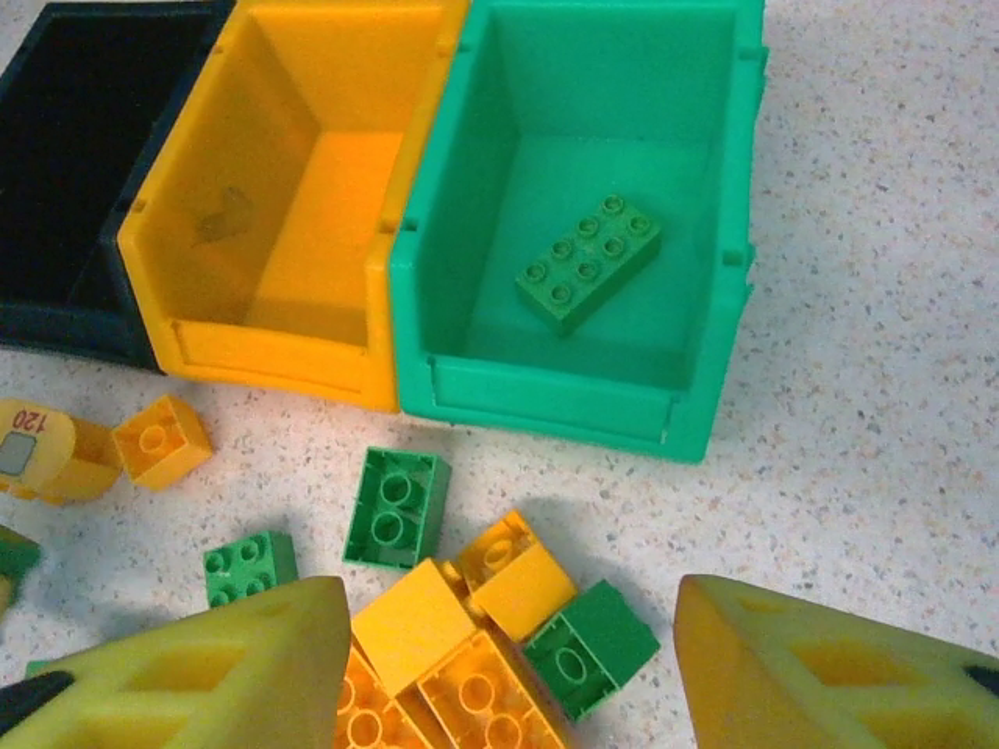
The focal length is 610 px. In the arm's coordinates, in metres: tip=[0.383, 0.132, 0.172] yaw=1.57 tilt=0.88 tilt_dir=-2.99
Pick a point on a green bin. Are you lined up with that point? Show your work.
Green bin: pixel (547, 390)
Spot straight below the gripper: (575, 629)
Gap right in the image ≈ -0.005 m
Gap up in the image ≈ 0.084 m
Image right, in the arm's axes = (cos(yaw), sin(yaw)) = (cos(1.57), sin(1.57)) = (0.001, 1.000)
Image up, in the arm's axes = (-sin(yaw), cos(yaw)) = (-1.000, 0.001)
Move = gap right · image right + gap up · image up = -0.005 · (0.001, 1.000) + 0.084 · (-1.000, 0.001) = (-0.084, -0.005) m
Goal = tip + move = (0.383, 0.132) + (-0.084, -0.005) = (0.299, 0.127) m
Distance to move = √((-0.084)² + (-0.005)²) = 0.084 m
Lined up (within 0.02 m)? 0.084 ≥ 0.02, so no
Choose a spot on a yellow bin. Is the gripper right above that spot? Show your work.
Yellow bin: pixel (266, 351)
Spot straight below the gripper: (575, 629)
Gap right in the image ≈ -0.125 m
Gap up in the image ≈ 0.111 m
Image right, in the arm's axes = (cos(yaw), sin(yaw)) = (cos(1.57), sin(1.57)) = (0.001, 1.000)
Image up, in the arm's axes = (-sin(yaw), cos(yaw)) = (-1.000, 0.001)
Move = gap right · image right + gap up · image up = -0.125 · (0.001, 1.000) + 0.111 · (-1.000, 0.001) = (-0.111, -0.125) m
Goal = tip + move = (0.383, 0.132) + (-0.111, -0.125) = (0.272, 0.007) m
Distance to move = √((-0.111)² + (-0.125)²) = 0.167 m
Lined up (within 0.02 m)? 0.167 ≥ 0.02, so no
